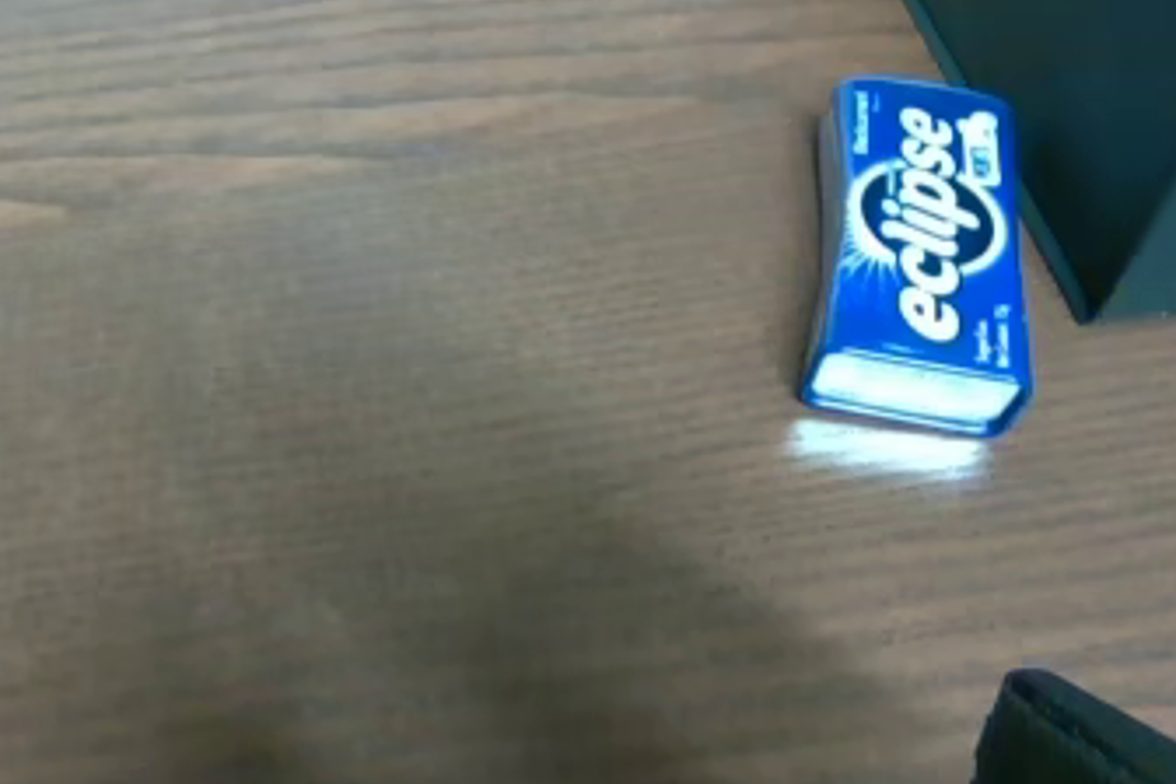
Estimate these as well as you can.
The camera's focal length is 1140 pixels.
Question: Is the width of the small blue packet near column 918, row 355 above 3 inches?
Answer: No.

